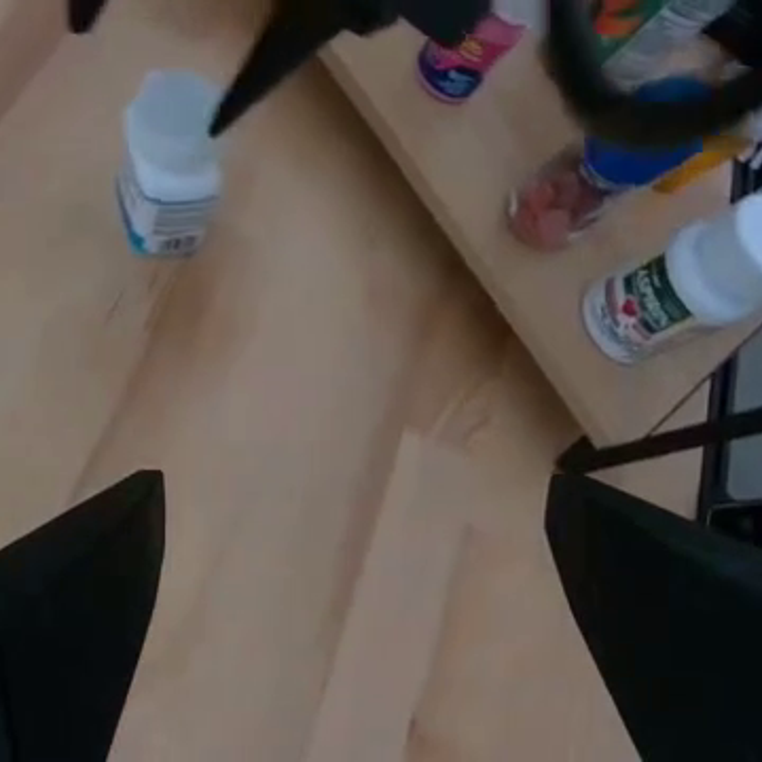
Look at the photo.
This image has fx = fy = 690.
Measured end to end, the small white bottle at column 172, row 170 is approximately 9 cm.
